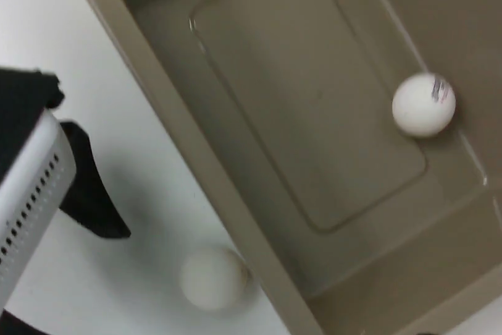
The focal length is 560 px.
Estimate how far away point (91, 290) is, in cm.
33.6
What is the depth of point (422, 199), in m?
0.38
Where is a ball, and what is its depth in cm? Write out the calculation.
Pixel: (425, 101)
Edges: (392, 105), (455, 105)
Size in the image = 455 − 392 = 63 px
True size ≈ 3.8 cm
Distance = focal length × true size / size in the image = 560 × 3.8 / 63 = 33.8 cm
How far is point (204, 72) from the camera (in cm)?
36.1
